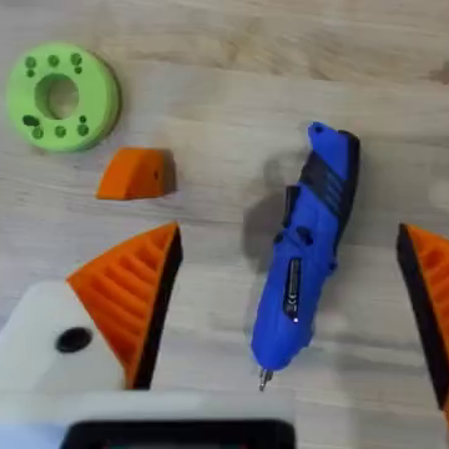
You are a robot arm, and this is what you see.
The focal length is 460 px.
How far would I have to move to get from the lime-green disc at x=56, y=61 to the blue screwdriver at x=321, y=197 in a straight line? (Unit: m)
approximately 0.243 m
